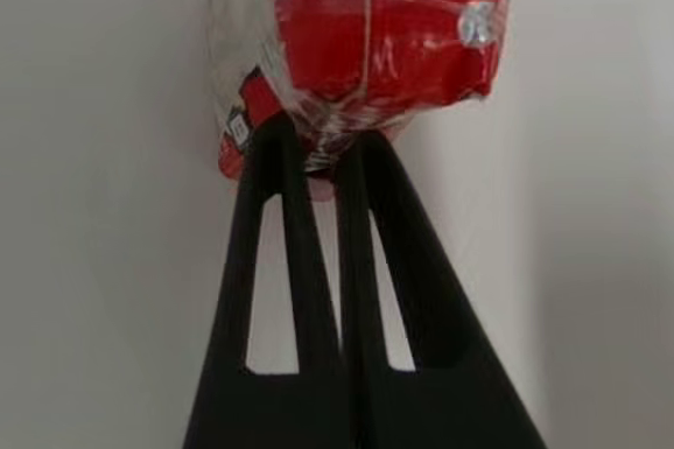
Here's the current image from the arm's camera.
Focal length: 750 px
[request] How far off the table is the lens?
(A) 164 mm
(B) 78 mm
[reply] (A) 164 mm
